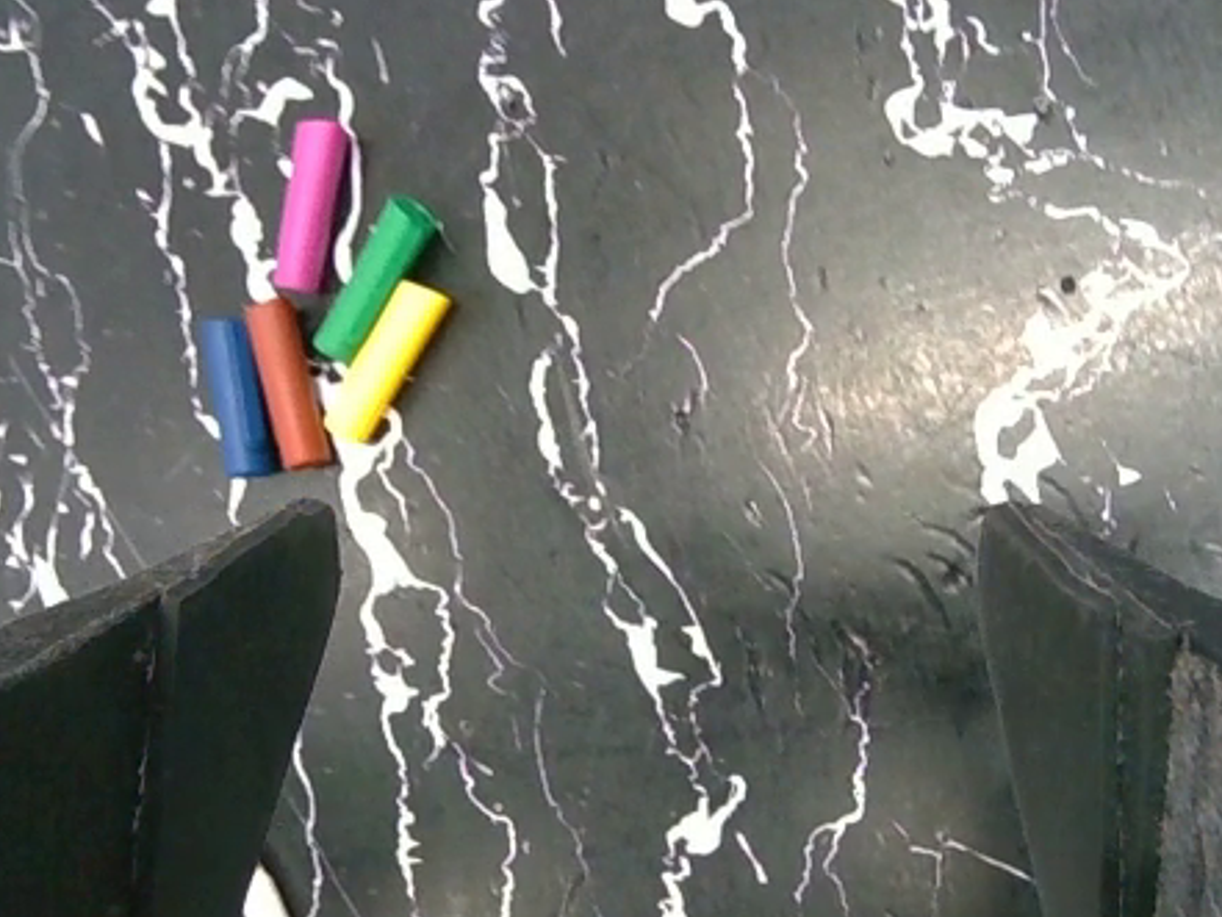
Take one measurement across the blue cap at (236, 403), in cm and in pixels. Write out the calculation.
Physical size ~ 4.0 cm
Endpoints: (217, 319), (253, 475)
Size in pixels = sqrt((253 - 217)**2 + (475 - 319)**2) = 160 px
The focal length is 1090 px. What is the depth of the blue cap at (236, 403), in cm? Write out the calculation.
Depth = focal length * physical size / size in pixels = 1090 * 4.0 / 160 = 27.2 cm
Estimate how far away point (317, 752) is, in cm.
26.5
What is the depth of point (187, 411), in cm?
28.2
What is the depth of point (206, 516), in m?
0.28
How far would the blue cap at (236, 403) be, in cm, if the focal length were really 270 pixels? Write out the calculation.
Depth = focal length * physical size / size in pixels = 270 * 4.0 / 160 = 6.8 cm
